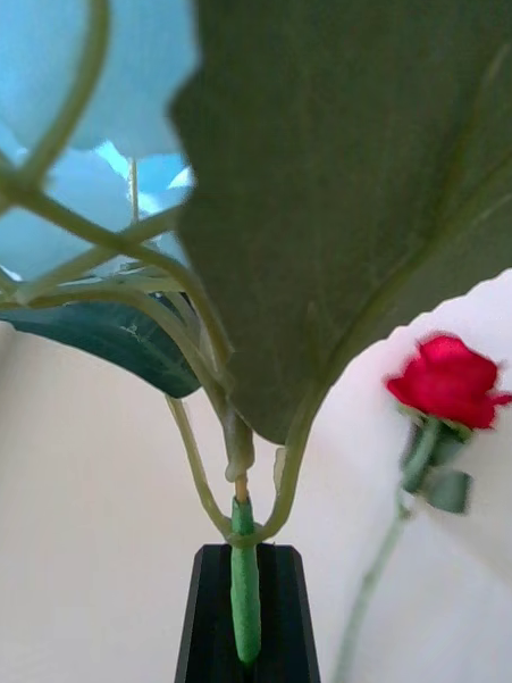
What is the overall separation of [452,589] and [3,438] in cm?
38.7

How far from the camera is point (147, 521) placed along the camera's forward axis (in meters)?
0.35

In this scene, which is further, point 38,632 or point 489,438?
point 489,438

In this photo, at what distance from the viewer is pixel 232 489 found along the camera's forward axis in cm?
35.5

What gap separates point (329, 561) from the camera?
366mm

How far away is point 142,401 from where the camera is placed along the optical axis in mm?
352

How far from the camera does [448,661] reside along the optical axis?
37.5 centimetres

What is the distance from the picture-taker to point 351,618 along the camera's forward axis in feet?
1.20

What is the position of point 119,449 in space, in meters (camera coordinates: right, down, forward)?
(-0.107, 0.084, 0.348)

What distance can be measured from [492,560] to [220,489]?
0.24 meters

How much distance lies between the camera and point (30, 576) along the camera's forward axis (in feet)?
1.09

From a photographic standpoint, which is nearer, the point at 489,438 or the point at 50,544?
the point at 50,544

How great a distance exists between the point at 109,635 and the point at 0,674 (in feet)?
0.26

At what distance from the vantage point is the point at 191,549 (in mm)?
351

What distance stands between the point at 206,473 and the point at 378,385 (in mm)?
161

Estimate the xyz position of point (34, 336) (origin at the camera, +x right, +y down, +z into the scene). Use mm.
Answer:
(-172, -4, 343)

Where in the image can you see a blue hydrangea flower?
(83, 188)
